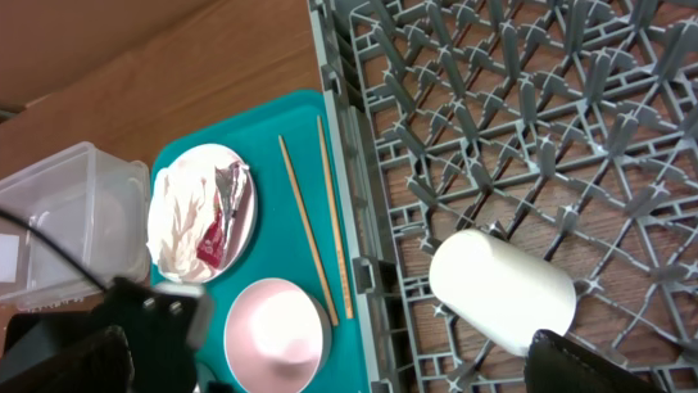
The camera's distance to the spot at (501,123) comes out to 41.3 cm.
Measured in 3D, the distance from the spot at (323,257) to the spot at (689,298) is 31.6 cm.
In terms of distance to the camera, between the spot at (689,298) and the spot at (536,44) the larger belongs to the spot at (536,44).
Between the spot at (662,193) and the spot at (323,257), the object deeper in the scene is the spot at (323,257).
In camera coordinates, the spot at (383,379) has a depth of 32.0 cm.
